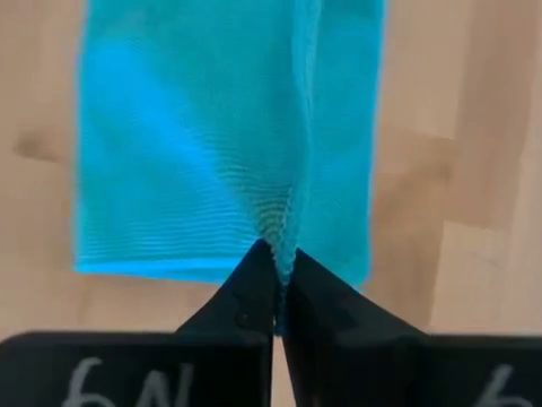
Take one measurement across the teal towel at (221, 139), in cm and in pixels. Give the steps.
Real size ≈ 15.4 cm
Edge pixels: (79, 136), (372, 143)
Size in pixels = sqrt((372 - 79)^2 + (143 - 136)^2) = 293 px
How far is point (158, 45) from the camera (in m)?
0.173
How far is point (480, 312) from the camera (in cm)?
21.9
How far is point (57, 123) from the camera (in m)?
0.177
